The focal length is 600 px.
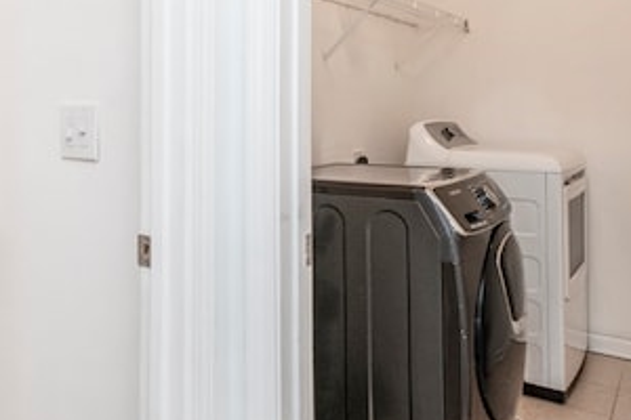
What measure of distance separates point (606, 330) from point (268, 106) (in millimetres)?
2750

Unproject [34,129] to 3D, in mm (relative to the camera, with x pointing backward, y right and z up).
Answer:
(-1262, -632, 180)

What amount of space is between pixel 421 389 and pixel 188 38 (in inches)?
47.8

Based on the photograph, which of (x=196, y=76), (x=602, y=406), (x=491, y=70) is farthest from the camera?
(x=491, y=70)

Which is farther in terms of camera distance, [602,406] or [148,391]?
[602,406]

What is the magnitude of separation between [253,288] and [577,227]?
2.21 metres

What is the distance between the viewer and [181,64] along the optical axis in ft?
2.95

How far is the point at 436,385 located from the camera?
1716mm

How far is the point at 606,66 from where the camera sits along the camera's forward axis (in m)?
2.95

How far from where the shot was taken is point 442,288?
1654 millimetres

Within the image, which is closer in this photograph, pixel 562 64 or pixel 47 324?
pixel 47 324

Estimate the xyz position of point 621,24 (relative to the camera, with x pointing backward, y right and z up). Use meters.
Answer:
(-2.89, 1.39, 0.88)

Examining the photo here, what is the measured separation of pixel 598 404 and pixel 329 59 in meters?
1.72

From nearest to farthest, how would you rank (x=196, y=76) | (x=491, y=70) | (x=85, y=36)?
(x=196, y=76), (x=85, y=36), (x=491, y=70)

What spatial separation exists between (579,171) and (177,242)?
7.52 feet

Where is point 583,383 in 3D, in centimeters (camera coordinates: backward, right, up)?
(-284, 109, -70)

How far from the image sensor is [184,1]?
0.88 metres

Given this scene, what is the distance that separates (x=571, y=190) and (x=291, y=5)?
6.72 feet

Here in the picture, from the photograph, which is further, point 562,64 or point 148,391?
point 562,64

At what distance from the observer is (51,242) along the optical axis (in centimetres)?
127

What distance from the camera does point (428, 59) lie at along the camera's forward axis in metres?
3.25

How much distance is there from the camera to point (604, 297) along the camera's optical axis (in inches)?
123

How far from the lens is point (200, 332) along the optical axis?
957 millimetres
